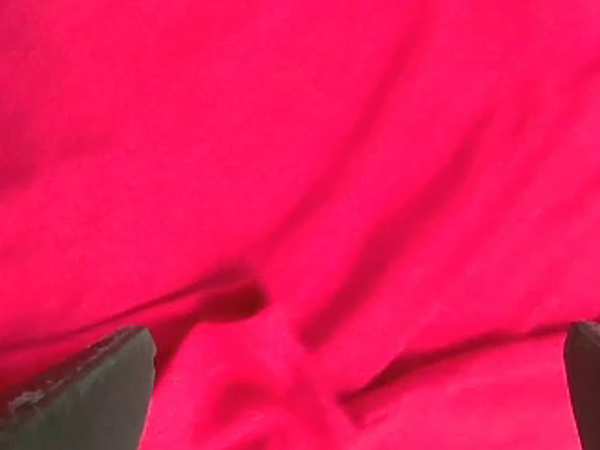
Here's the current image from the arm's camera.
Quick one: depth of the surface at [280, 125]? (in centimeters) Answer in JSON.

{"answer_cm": 22.8}

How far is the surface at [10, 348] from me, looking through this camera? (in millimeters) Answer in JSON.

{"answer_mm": 192}

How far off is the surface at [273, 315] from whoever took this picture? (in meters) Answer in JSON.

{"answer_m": 0.241}

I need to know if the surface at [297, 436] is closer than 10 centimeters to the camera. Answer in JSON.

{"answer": false}

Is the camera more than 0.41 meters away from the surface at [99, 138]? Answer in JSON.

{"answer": false}

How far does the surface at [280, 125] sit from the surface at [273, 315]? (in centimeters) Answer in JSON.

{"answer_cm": 6.3}

